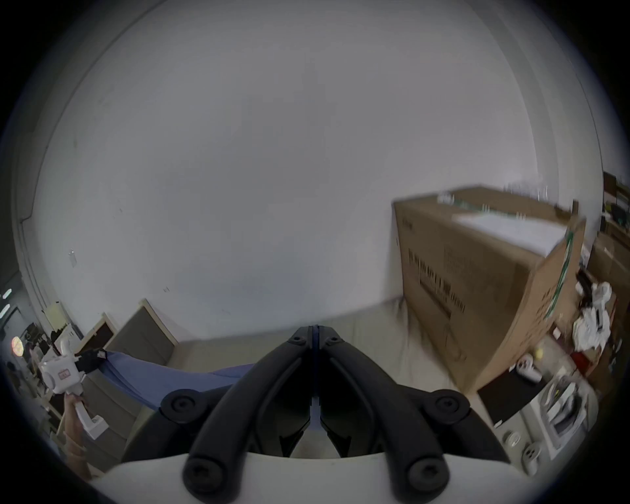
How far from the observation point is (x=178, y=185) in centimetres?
64.8

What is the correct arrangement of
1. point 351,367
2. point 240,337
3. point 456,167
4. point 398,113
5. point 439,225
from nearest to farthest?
point 351,367
point 439,225
point 398,113
point 456,167
point 240,337

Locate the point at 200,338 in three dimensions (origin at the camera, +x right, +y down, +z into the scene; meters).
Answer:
(-0.734, 0.550, 0.974)

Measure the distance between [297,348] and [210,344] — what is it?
1.139 meters

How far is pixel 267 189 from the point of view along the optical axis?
2.257 ft

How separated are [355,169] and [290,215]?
12.35 inches

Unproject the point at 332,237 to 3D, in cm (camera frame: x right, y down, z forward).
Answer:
(7.5, -6.5, 77.2)

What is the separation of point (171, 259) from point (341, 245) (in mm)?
852

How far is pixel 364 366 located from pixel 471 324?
0.471 metres

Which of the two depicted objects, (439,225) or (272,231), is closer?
(439,225)

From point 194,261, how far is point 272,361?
91.0cm

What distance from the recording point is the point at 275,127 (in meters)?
0.598

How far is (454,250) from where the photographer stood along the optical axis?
0.374 m

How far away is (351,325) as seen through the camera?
811mm

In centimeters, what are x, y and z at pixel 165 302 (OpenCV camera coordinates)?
(-90.6, 30.2, 87.0)

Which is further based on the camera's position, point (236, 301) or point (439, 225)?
point (236, 301)

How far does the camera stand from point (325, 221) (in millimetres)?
747

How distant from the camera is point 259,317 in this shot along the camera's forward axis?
91.2cm

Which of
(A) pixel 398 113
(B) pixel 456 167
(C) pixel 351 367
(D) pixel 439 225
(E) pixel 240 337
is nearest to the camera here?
(C) pixel 351 367

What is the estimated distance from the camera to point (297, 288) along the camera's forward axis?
0.857 m

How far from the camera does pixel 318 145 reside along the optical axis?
0.633 metres

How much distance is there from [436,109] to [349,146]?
48.1 cm
